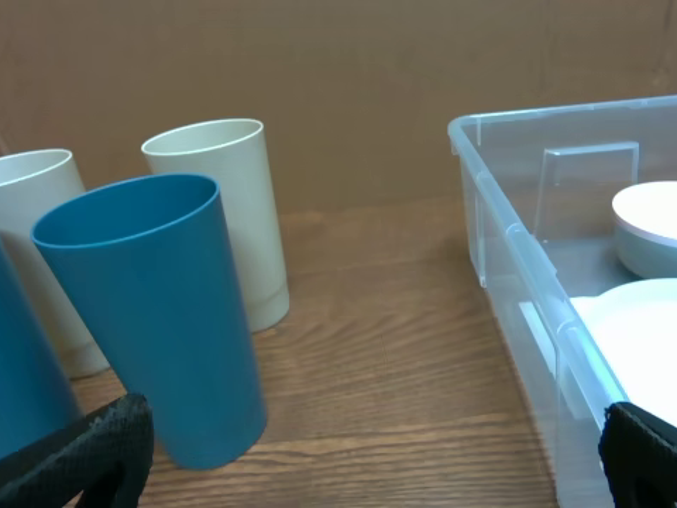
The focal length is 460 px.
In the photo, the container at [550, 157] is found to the right of the gripper.
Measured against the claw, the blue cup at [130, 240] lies left.
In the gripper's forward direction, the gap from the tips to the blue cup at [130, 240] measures 11.0 cm.
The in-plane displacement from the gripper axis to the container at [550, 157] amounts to 16.0 cm right and 3.5 cm down.
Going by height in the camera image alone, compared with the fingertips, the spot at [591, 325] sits higher.
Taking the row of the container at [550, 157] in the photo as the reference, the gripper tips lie below it.
